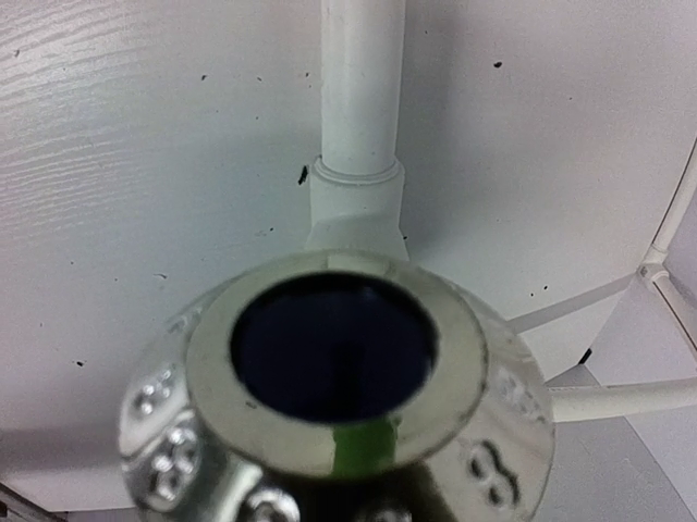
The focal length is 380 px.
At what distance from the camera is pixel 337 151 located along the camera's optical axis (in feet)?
0.380

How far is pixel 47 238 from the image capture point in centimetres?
11.7

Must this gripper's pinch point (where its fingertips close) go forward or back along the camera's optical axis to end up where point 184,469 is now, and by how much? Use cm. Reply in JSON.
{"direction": "back", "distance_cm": 3.6}

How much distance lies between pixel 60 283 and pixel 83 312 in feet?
0.063

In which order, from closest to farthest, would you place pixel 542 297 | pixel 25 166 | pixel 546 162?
pixel 25 166 → pixel 546 162 → pixel 542 297

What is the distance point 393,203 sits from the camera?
0.410ft

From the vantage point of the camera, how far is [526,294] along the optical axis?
0.264m

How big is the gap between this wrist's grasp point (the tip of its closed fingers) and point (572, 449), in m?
0.468

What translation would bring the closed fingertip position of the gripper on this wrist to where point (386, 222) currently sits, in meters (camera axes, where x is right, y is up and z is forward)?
(0.013, 0.065, 0.031)

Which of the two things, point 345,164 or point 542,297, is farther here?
point 542,297

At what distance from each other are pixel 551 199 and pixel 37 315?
0.948 ft

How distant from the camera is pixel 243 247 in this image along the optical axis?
0.505 feet

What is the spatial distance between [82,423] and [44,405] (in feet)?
0.099

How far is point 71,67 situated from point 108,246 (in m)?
0.071

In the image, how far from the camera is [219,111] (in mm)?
116

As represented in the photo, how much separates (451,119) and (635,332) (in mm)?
447

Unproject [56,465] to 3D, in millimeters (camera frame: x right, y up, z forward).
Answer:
(-227, -163, 209)

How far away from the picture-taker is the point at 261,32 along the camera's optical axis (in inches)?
4.10

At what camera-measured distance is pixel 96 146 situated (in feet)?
0.349

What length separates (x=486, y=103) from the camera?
0.150 m

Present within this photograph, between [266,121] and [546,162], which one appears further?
[546,162]

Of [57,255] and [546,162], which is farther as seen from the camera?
[546,162]

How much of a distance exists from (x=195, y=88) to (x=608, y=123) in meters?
0.231

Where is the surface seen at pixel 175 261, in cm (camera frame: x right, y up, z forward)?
(-6.9, 0.0, 14.7)

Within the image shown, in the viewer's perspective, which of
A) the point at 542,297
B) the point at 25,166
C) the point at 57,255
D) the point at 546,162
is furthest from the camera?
the point at 542,297

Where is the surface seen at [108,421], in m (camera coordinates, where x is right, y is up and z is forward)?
(-0.149, -0.102, 0.195)

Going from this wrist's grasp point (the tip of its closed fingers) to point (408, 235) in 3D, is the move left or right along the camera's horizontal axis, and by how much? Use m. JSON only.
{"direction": "right", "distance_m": 0.031}
